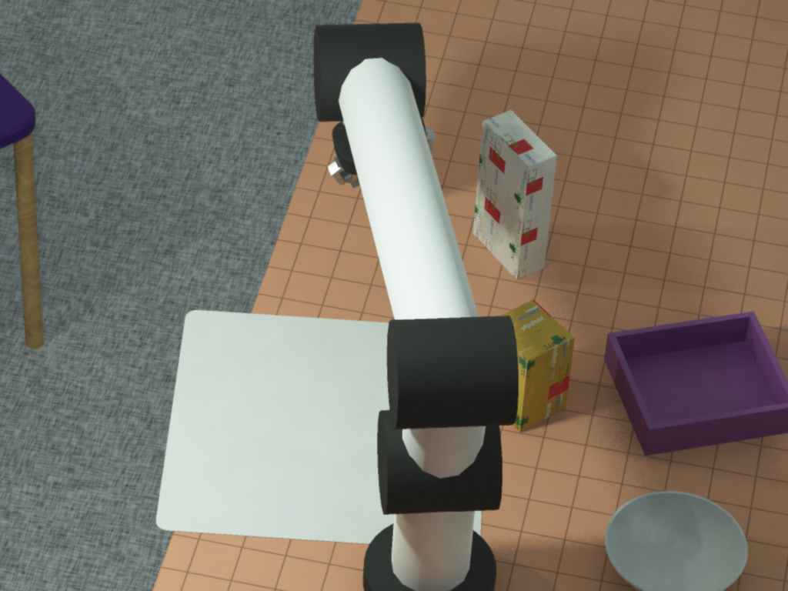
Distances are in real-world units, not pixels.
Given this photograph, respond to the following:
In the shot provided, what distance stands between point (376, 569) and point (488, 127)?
57.6 centimetres

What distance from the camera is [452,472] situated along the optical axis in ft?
9.33

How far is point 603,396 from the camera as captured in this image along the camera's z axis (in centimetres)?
324.4

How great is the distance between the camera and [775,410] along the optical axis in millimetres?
3183

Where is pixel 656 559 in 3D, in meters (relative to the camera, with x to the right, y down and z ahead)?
(0.279, 0.280, 3.070)

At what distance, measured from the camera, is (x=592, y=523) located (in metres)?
3.11

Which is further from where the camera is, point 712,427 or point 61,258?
point 61,258

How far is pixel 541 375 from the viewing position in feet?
10.35

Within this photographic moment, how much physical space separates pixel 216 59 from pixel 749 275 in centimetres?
177.5

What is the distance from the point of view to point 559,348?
3.14 metres

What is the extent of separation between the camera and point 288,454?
10.361 ft

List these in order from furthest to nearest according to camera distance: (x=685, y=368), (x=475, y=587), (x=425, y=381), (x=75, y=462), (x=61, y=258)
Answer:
(x=61, y=258) > (x=75, y=462) > (x=685, y=368) > (x=475, y=587) > (x=425, y=381)

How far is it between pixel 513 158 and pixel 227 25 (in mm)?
1844

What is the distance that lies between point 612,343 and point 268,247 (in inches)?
57.89

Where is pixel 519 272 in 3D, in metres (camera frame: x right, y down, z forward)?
(0.146, -0.027, 3.366)

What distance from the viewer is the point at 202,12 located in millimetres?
5062

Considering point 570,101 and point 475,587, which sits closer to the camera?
point 475,587

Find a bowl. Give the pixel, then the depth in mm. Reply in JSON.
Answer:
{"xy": [676, 543], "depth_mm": 3086}
